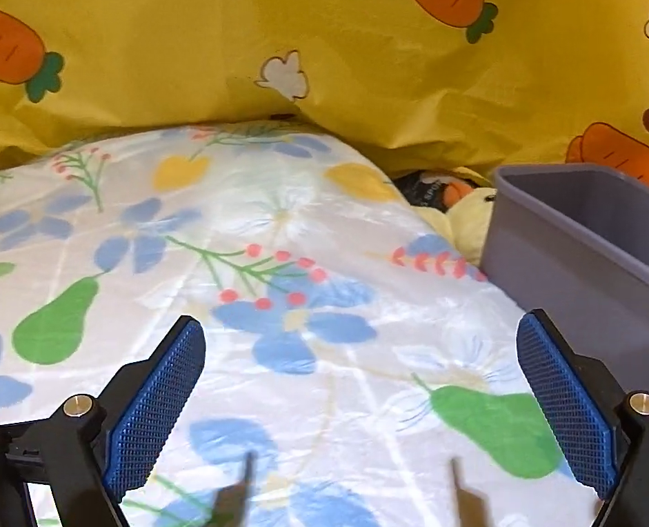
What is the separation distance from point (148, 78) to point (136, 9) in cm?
8.1

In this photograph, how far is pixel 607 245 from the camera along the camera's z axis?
0.205 metres

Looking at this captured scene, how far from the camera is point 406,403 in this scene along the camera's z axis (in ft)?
0.730

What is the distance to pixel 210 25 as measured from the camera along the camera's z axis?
1.119 ft

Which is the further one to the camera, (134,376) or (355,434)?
(355,434)

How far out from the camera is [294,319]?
0.890ft

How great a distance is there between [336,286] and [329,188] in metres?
0.119

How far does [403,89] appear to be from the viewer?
1.693 ft

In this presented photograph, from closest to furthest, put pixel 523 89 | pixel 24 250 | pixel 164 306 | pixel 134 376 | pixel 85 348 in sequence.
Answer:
pixel 134 376, pixel 85 348, pixel 164 306, pixel 24 250, pixel 523 89

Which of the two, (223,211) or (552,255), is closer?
(552,255)

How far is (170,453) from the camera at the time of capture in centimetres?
18.9

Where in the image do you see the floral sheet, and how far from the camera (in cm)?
(242, 292), 28.7 cm

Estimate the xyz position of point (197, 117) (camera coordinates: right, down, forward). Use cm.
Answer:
(-14.7, -16.1, 44.1)

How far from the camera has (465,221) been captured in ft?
1.475

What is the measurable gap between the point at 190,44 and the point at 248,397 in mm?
328

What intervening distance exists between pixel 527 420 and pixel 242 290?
0.202 metres

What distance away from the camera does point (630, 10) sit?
352 mm

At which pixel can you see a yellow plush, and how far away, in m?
(469, 216), 0.450 m

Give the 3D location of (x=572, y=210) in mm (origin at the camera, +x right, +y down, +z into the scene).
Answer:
(261, -50, 385)
